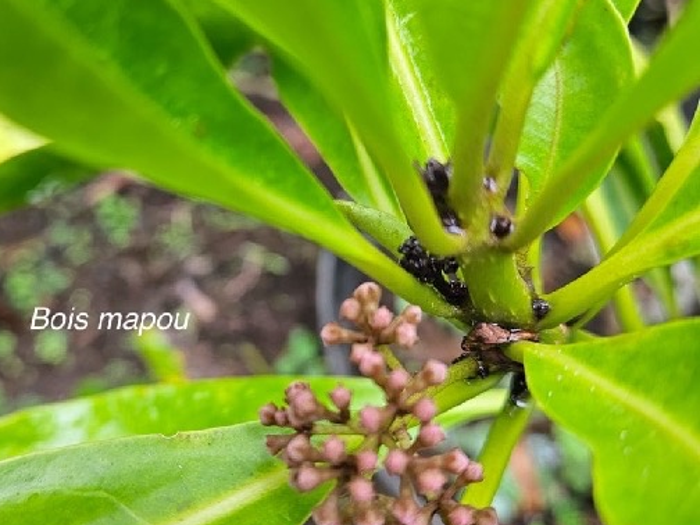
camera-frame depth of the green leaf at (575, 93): 240 mm.
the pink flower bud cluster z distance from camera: 206 mm.
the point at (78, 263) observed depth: 500 mm.
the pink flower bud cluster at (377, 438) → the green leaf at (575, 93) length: 80 mm.
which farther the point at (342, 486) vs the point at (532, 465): The point at (532, 465).
